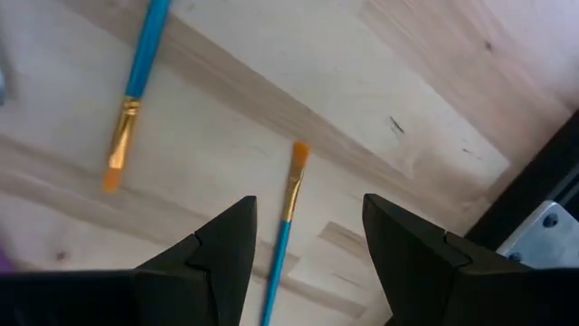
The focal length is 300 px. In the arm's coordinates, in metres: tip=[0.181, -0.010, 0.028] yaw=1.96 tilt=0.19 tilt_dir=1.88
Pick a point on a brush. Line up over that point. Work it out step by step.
Brush: pixel (302, 148)
Spot straight below the gripper: (293, 167)
Gap right in the picture ≈ 0.005 m
Gap up in the picture ≈ 0.010 m
Picture right, in the arm's axes = (cos(yaw), sin(yaw)) = (cos(1.96), sin(1.96)) = (-0.379, 0.925)
Picture up, in the arm's axes = (-sin(yaw), cos(yaw)) = (-0.925, -0.379)
Move = gap right * picture right + gap up * picture up = 0.005 * (-0.379, 0.925) + 0.010 * (-0.925, -0.379) = (-0.011, 0.001) m
New position = tip + move = (0.181, -0.010) + (-0.011, 0.001) = (0.170, -0.009) m
Length of the move = sqrt((-0.011)^2 + 0.001^2) = 0.011 m
Lined up already (within 0.02 m)? 0.011 < 0.02, so yes
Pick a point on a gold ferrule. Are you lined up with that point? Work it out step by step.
Gold ferrule: pixel (131, 104)
Spot straight below the gripper: (293, 167)
Gap right in the picture ≈ -0.068 m
Gap up in the picture ≈ 0.034 m
Picture right, in the arm's axes = (cos(yaw), sin(yaw)) = (cos(1.96), sin(1.96)) = (-0.379, 0.925)
Picture up, in the arm's axes = (-sin(yaw), cos(yaw)) = (-0.925, -0.379)
Move = gap right * picture right + gap up * picture up = -0.068 * (-0.379, 0.925) + 0.034 * (-0.925, -0.379) = (-0.006, -0.076) m
New position = tip + move = (0.181, -0.010) + (-0.006, -0.076) = (0.175, -0.086) m
Length of the move = sqrt((-0.006)^2 + (-0.076)^2) = 0.076 m
Lined up (within 0.02 m)? 0.076 >= 0.02, so no
